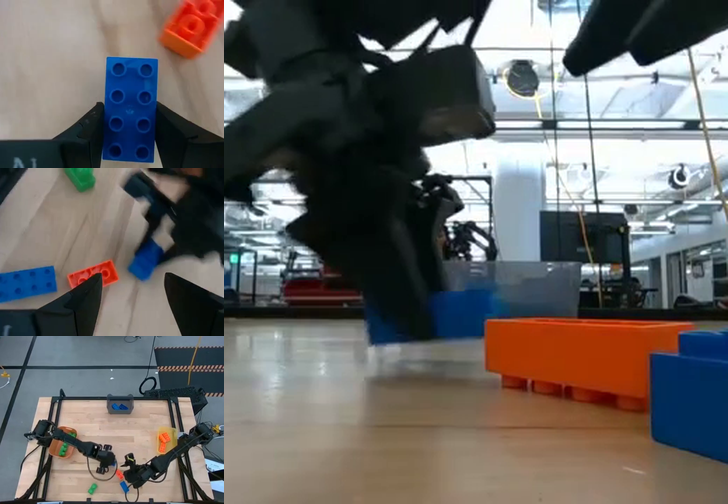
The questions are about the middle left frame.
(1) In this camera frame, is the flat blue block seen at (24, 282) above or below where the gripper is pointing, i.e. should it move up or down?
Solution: down
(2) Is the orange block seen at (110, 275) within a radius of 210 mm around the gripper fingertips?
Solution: yep
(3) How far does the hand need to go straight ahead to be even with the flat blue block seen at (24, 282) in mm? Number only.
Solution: 53
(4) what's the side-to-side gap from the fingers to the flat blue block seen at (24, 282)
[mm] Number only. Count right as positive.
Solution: -118
